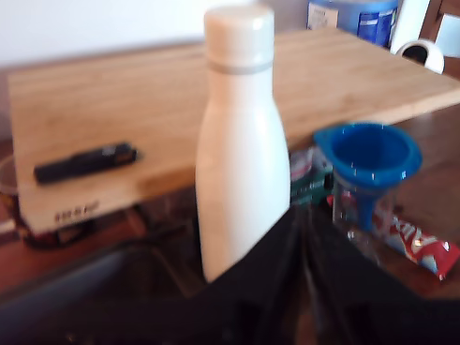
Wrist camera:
For the lid @ 239,31, the width is 40 mm.
